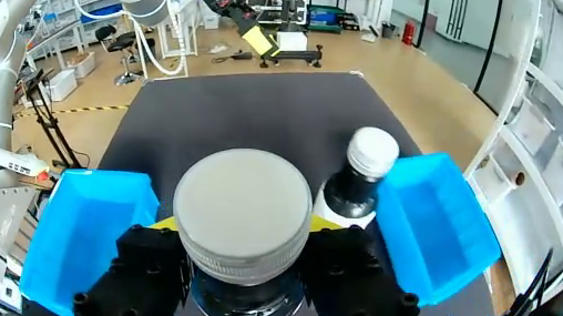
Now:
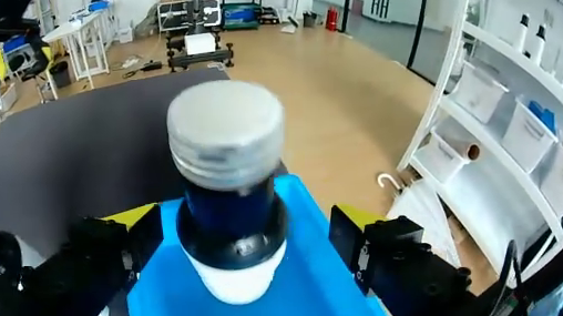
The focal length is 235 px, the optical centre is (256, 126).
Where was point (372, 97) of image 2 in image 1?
[442, 115]
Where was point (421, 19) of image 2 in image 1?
[491, 46]
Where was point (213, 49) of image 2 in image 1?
[304, 48]
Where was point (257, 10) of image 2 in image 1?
[340, 15]
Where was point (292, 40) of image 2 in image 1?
[371, 49]
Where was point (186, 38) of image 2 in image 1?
[279, 34]
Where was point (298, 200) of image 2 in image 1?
[446, 168]
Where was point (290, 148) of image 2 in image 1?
hidden
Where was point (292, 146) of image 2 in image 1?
hidden
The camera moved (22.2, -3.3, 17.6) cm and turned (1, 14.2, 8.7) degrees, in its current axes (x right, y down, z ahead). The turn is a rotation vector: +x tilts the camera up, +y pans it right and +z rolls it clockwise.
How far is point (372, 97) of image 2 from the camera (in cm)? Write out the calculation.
Match in image 1: (442, 115)
Lens distortion: too large to triangulate
Estimated depth ≈ 206.4 cm
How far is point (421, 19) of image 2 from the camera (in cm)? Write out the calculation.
Match in image 1: (491, 46)
Lens distortion: too large to triangulate
Estimated depth ≈ 236.0 cm
